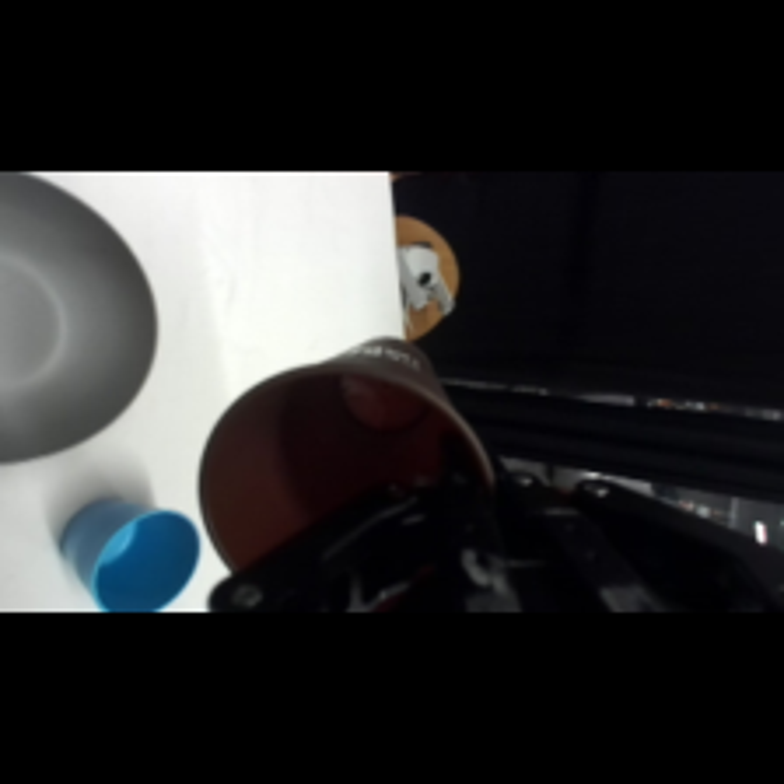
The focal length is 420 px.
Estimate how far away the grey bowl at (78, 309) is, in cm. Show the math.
Actual size ≈ 15.9 cm
Opposite edges: (78, 204), (78, 442)
Size in the image = 442 - 204 = 238 px
Depth = focal length × actual size / size in the image = 420 × 15.9 / 238 = 28.1 cm
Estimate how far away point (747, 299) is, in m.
1.124
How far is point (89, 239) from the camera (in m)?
0.297
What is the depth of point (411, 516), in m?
0.109
